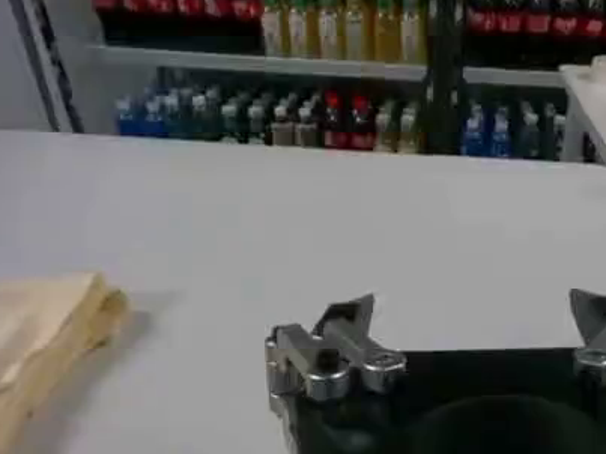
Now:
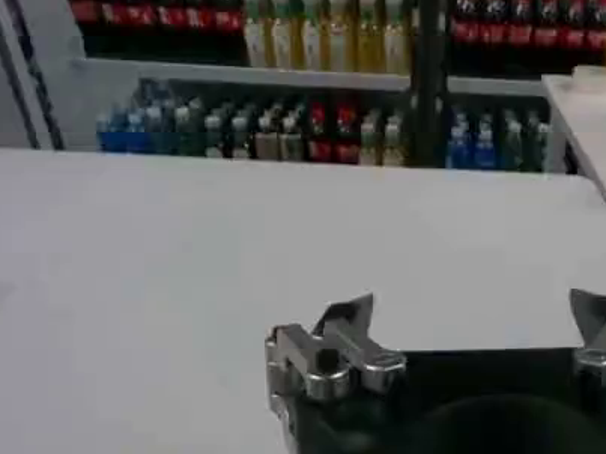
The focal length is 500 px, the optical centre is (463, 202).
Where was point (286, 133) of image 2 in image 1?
[302, 122]
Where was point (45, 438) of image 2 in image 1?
[61, 418]
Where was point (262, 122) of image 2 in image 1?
[278, 111]
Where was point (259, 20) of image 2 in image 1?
[276, 8]
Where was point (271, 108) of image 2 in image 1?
[287, 98]
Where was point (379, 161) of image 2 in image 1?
[394, 149]
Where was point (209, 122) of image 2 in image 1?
[226, 111]
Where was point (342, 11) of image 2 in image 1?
out of view
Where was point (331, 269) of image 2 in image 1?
[348, 256]
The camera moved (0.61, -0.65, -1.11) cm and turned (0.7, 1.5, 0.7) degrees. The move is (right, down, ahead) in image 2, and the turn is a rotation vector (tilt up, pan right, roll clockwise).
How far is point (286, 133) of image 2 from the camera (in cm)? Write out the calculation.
Match in image 1: (302, 122)
Lens distortion: small
With the camera's turn undone = (302, 122) rotated by (-0.7, -1.5, -0.7) degrees = (287, 130)
Parallax in y = 130 - 133 = -3 px, too small to triangulate
Depth by eye: about 139.5 cm
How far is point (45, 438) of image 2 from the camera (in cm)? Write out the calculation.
Match in image 1: (61, 418)
Lens distortion: small
With the camera's turn undone = (61, 418) rotated by (-0.7, -1.5, -0.7) degrees = (39, 435)
Parallax in x = 39 - 45 = -6 px, too small to triangulate
Depth by eye: about 28.4 cm
